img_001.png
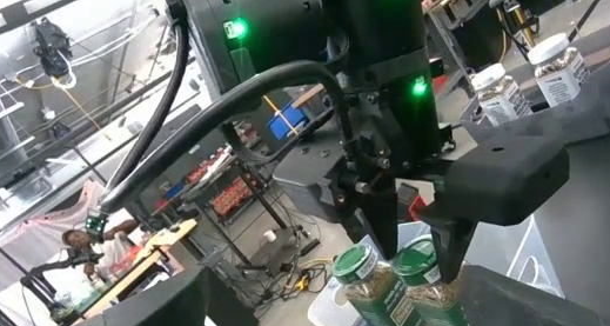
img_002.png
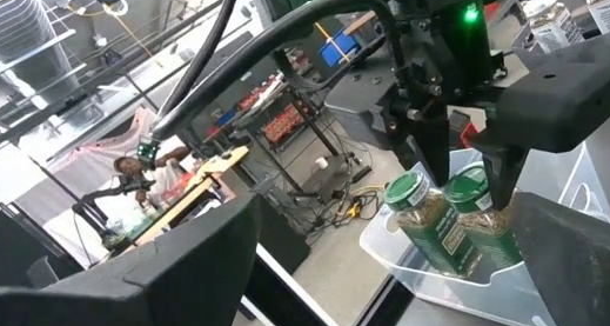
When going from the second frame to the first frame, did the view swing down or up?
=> Up.
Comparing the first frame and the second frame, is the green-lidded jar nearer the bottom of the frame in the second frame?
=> No.
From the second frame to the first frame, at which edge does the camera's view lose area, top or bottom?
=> Bottom.
